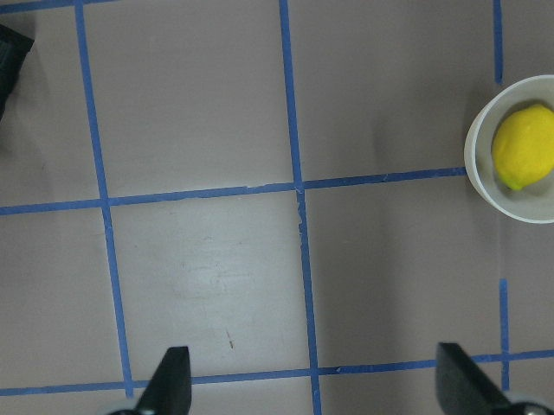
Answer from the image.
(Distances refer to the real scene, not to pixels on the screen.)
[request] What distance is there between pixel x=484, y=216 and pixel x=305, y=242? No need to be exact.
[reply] 22 centimetres
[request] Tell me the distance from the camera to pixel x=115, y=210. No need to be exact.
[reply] 49 centimetres
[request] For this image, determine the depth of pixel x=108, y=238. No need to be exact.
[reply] 50 centimetres
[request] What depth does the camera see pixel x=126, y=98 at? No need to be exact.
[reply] 48 centimetres
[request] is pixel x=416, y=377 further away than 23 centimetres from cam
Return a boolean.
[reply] True
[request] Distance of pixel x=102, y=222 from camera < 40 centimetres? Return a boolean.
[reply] False
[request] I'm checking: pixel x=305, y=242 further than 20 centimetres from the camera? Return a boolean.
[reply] True
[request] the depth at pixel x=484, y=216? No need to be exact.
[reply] 49 centimetres
